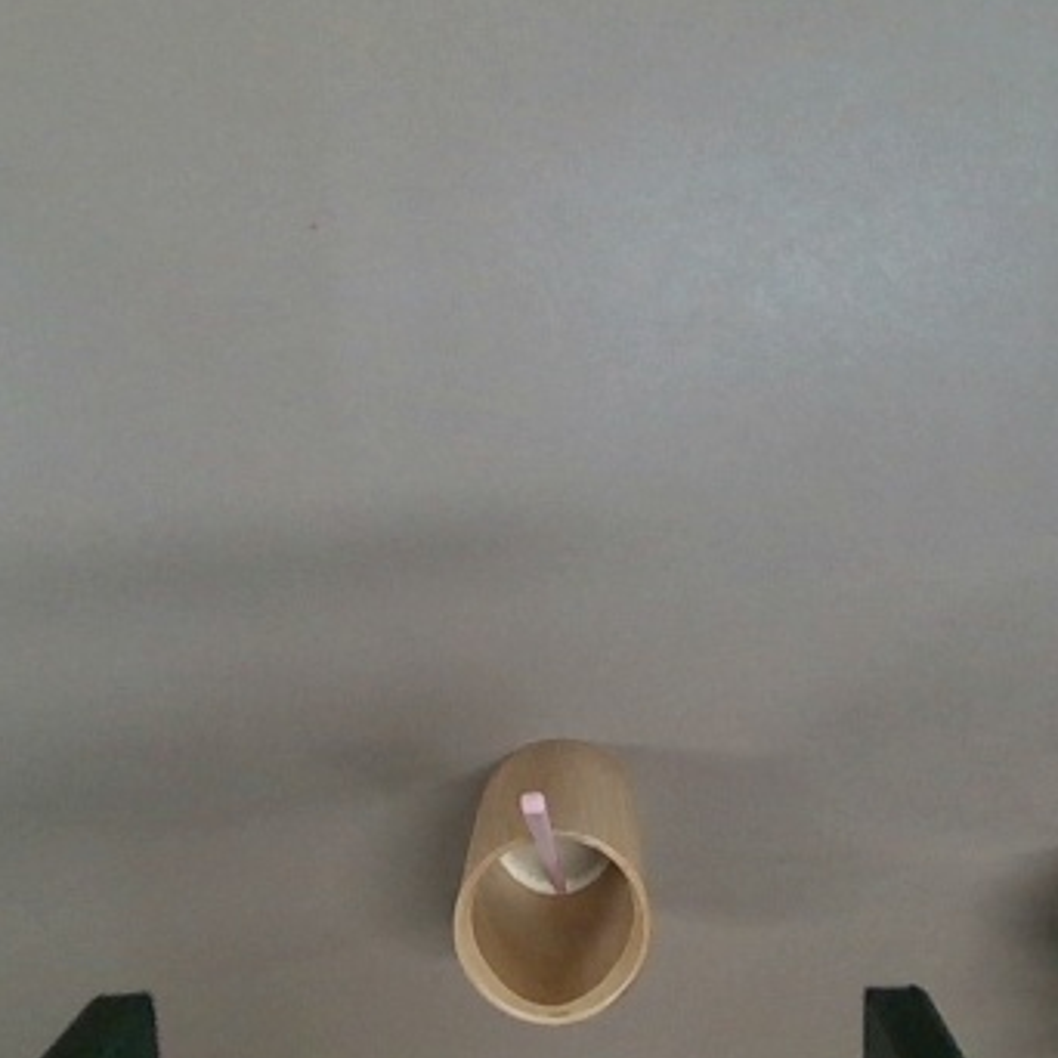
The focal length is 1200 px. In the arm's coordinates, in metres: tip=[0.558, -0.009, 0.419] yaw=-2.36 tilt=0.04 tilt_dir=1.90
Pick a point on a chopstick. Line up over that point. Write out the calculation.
Chopstick: at (539, 830)
Spot straight below the gripper: (578, 563)
Gap right in the picture ≈ -0.014 m
Gap up in the picture ≈ -0.085 m
Picture right, in the arm's axes = (cos(yaw), sin(yaw)) = (cos(-2.36), sin(-2.36)) = (-0.710, -0.704)
Picture up, in the arm's axes = (-sin(yaw), cos(yaw)) = (0.704, -0.710)
Move = gap right × picture right + gap up × picture up = -0.014 × (-0.710, -0.704) + (-0.085) × (0.704, -0.710) = (-0.050, 0.070) m
New position = tip + move = (0.558, -0.009) + (-0.050, 0.070) = (0.508, 0.061) m
Length of the move = √((-0.050)² + 0.070²) = 0.086 m
Already lined up (within 0.02 m)? 0.086 ≥ 0.02, so no
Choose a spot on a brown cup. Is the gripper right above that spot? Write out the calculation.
Brown cup: at (552, 929)
Spot straight below the gripper: (578, 563)
Gap right in the picture ≈ -0.014 m
Gap up in the picture ≈ -0.163 m
Picture right, in the arm's axes = (cos(yaw), sin(yaw)) = (cos(-2.36), sin(-2.36)) = (-0.710, -0.704)
Picture up, in the arm's axes = (-sin(yaw), cos(yaw)) = (0.704, -0.710)
Move = gap right × picture right + gap up × picture up = -0.014 × (-0.710, -0.704) + (-0.163) × (0.704, -0.710) = (-0.105, 0.126) m
New position = tip + move = (0.558, -0.009) + (-0.105, 0.126) = (0.453, 0.117) m
Length of the move = √((-0.105)² + 0.126²) = 0.164 m
Lined up (within 0.02 m)? 0.164 ≥ 0.02, so no
